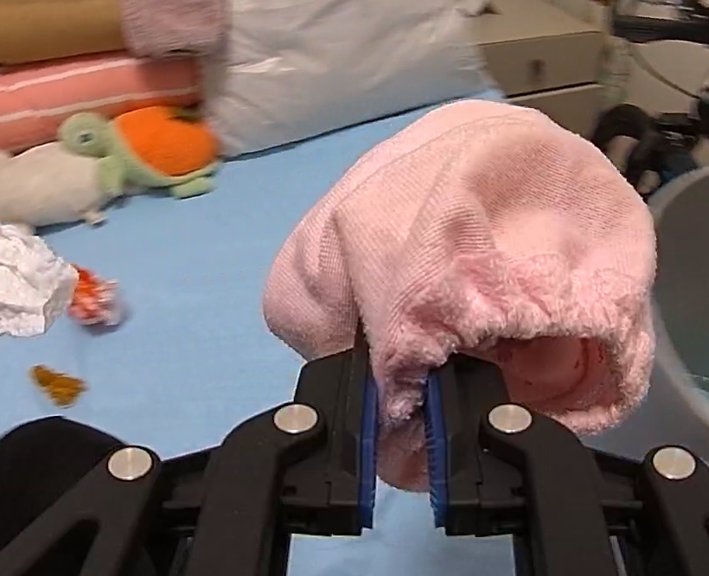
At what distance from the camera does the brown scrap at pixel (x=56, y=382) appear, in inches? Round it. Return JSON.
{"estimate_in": 20}
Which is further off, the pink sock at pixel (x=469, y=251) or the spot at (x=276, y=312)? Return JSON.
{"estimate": "spot at (x=276, y=312)"}
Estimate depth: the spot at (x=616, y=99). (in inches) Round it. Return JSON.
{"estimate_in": 51}
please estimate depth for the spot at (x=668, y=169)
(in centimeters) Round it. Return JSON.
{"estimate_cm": 82}
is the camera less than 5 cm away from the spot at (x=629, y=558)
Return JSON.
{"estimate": false}
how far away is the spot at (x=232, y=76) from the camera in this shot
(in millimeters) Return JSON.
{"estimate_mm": 736}
